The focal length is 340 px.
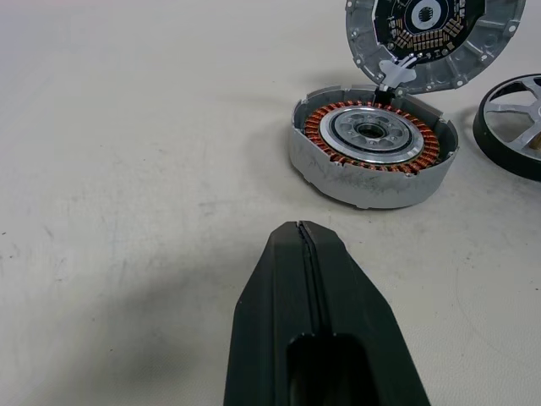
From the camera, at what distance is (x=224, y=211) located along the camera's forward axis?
17.1 centimetres

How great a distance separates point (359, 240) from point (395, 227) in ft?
0.069

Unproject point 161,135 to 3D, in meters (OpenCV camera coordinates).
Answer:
(-0.069, -0.044, 0.213)

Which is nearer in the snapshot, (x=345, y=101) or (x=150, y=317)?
(x=150, y=317)

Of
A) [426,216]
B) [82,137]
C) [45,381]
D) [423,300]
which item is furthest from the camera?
[82,137]

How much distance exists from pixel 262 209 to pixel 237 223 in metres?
0.016

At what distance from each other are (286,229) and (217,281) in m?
0.062

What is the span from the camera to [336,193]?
17.1 centimetres

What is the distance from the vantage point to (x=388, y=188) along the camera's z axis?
0.160 m

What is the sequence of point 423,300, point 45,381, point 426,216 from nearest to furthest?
point 45,381
point 423,300
point 426,216

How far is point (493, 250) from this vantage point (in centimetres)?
15.8

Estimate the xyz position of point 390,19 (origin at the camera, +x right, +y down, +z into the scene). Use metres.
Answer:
(0.073, -0.112, 0.200)

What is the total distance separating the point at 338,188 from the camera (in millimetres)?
168

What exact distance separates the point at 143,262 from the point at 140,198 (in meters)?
0.041

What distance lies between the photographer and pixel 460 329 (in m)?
0.130

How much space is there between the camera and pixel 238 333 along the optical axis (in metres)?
0.063

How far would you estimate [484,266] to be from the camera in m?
0.152

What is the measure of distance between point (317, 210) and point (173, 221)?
7.3cm

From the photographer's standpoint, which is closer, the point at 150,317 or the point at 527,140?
the point at 150,317

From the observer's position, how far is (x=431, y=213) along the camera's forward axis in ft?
0.573

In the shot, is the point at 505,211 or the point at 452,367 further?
the point at 505,211

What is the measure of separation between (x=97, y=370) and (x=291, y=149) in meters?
0.138

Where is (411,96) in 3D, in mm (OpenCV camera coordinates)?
(90, -69, 210)
